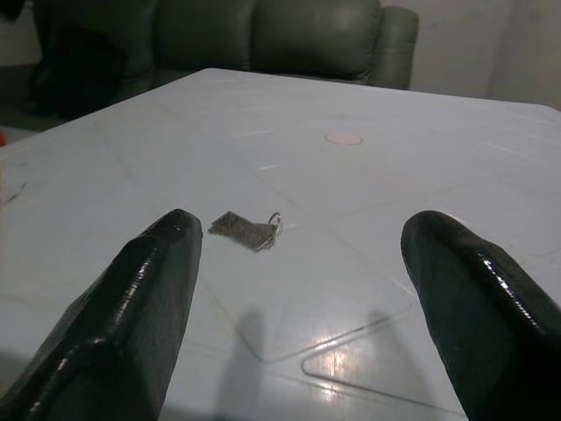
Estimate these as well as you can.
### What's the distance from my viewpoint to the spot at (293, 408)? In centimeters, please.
15.5

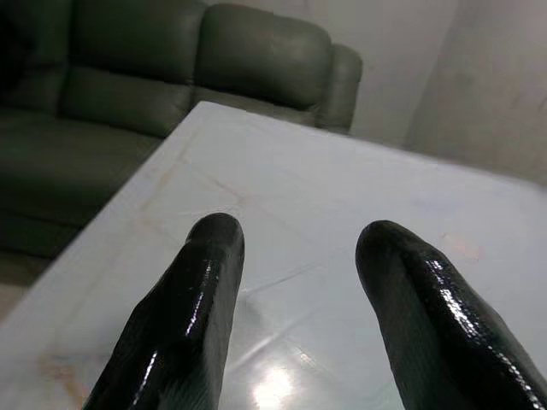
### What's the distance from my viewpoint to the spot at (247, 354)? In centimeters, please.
20.0

